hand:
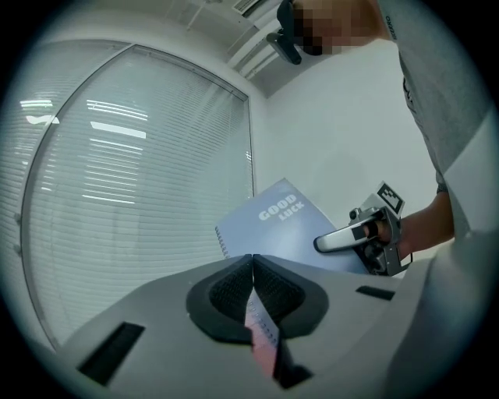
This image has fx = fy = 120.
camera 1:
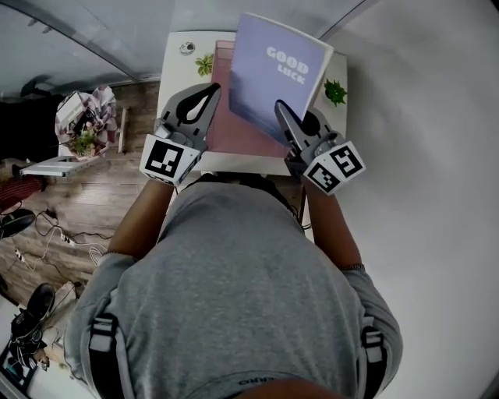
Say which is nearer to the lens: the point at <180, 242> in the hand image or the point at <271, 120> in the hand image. For the point at <180, 242> in the hand image versus the point at <271, 120> in the hand image, closer to the camera is the point at <180, 242> in the hand image.
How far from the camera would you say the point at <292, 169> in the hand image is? The z-distance from the camera to the point at <292, 169> in the hand image is 82.7 cm.
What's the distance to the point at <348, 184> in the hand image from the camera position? The distance between the lens and the point at <348, 184> in the hand image is 53.8 cm.
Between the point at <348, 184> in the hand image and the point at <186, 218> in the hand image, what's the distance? Measured point to point, the point at <348, 184> in the hand image and the point at <186, 218> in the hand image are 82.3 cm apart.
